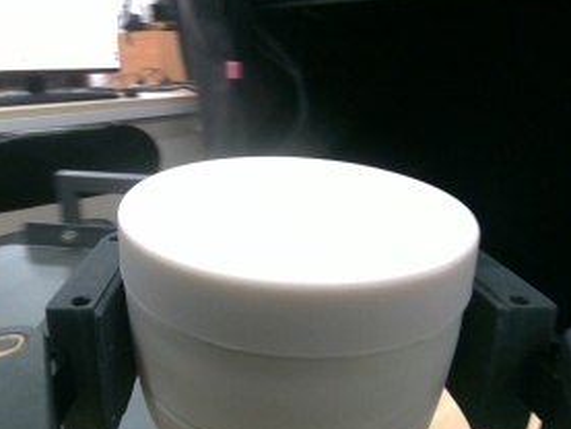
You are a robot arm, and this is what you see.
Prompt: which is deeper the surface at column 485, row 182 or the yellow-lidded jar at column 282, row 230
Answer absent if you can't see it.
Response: absent

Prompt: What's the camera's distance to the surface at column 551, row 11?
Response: 99.8 centimeters

